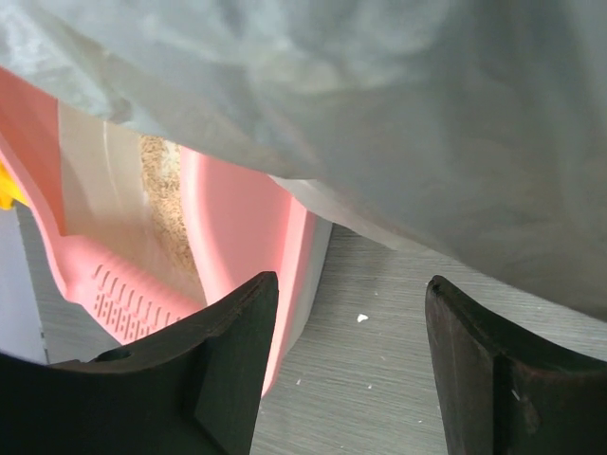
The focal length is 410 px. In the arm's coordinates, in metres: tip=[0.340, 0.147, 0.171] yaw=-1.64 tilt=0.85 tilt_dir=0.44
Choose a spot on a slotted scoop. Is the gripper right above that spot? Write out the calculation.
Slotted scoop: pixel (126, 299)
Spot straight below the gripper: (461, 225)
Offset right in the picture ≈ -0.269 m
Offset up in the picture ≈ -0.072 m
Picture right, in the arm's axes = (cos(yaw), sin(yaw)) = (cos(-1.64), sin(-1.64)) = (-0.069, -0.998)
Picture up, in the arm's axes = (-sin(yaw), cos(yaw)) = (0.998, -0.069)
Move = offset right × picture right + offset up × picture up = -0.269 × (-0.069, -0.998) + (-0.072) × (0.998, -0.069) = (-0.053, 0.273) m
Goal = tip + move = (0.340, 0.147) + (-0.053, 0.273) = (0.287, 0.420) m
Length of the move = √((-0.053)² + 0.273²) = 0.278 m
Lined up (within 0.02 m)? 0.278 ≥ 0.02, so no
